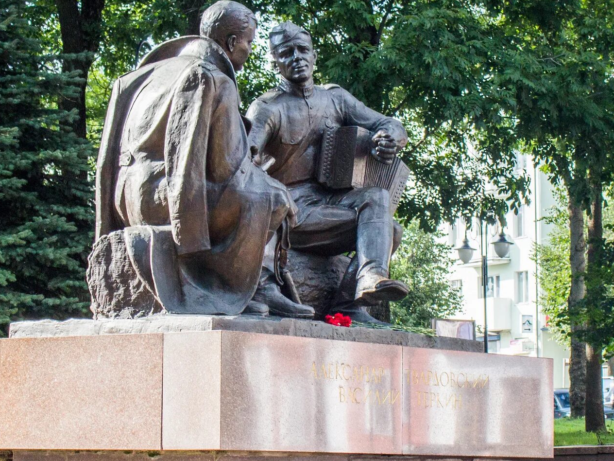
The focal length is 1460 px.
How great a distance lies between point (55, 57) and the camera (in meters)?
20.4

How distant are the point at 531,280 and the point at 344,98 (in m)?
66.6

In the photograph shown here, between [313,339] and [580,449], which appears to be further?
[580,449]

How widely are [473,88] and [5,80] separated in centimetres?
644

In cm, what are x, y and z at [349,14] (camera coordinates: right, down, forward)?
(53, -270, 1830)

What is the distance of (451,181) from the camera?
22264mm

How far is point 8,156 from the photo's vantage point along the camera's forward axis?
1879 centimetres

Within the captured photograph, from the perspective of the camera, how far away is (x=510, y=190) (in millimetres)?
22755

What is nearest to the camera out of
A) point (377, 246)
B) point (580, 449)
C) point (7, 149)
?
point (377, 246)

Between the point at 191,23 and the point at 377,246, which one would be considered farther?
the point at 191,23

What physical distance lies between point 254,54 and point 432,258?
94.2 ft

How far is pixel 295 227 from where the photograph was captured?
981cm

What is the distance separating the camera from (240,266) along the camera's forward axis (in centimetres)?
866

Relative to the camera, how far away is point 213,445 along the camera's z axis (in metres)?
7.62

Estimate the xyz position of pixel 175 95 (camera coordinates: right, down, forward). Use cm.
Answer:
(-76, -78, 850)

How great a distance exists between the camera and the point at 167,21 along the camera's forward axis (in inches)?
823

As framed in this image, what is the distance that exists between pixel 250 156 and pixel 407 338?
1.55 meters

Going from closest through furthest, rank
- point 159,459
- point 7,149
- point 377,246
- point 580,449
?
point 159,459 < point 377,246 < point 580,449 < point 7,149

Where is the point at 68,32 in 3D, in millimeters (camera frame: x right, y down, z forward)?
(-3421, -2837, 21026)

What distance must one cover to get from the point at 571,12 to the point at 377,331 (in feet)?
44.1

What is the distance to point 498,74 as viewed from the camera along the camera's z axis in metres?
18.8

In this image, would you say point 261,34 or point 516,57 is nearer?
point 516,57

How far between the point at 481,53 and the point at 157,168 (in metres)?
10.8
